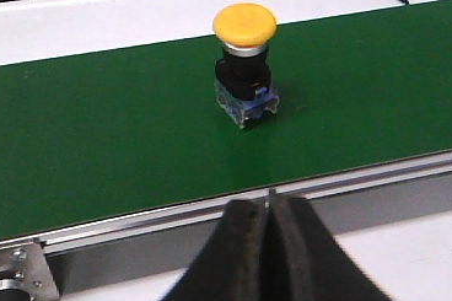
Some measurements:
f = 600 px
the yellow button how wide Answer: About 3.6 cm across.
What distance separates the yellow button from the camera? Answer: It's about 34.1 cm away.
